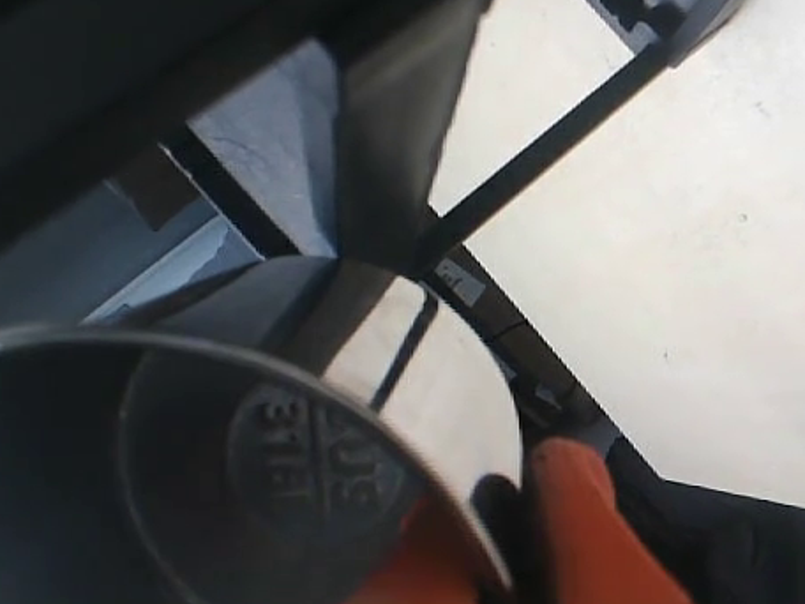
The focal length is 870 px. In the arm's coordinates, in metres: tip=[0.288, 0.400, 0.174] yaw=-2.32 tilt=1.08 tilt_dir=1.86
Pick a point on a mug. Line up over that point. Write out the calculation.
Mug: pixel (226, 477)
Going straight down, the gripper lands: right of the picture
Error right in the picture ≈ -0.037 m
Error up in the picture ≈ -0.015 m
Picture right, in the arm's axes = (cos(yaw), sin(yaw)) = (cos(-2.32), sin(-2.32)) = (-0.681, -0.732)
Picture up, in the arm's axes = (-sin(yaw), cos(yaw)) = (0.732, -0.681)
Move = error right * picture right + error up * picture up = -0.037 * (-0.681, -0.732) + (-0.015) * (0.732, -0.681) = (0.014, 0.037) m
Target = tip + move = (0.288, 0.400) + (0.014, 0.037) = (0.302, 0.437) m
Length of the move = sqrt(0.014^2 + 0.037^2) = 0.040 m
Lined up before moving (within 0.02 m)? 0.040 >= 0.02, so no
